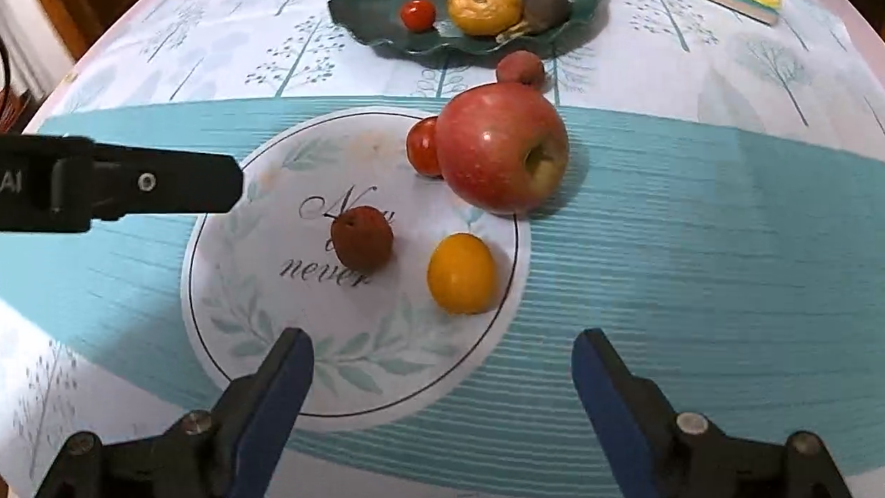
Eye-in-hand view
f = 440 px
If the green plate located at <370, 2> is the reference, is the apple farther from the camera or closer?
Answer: closer
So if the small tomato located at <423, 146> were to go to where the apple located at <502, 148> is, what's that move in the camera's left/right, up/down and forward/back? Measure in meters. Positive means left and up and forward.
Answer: [-0.04, -0.01, -0.05]
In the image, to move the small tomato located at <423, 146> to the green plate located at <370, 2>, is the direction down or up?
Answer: up
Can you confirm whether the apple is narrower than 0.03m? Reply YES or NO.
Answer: NO
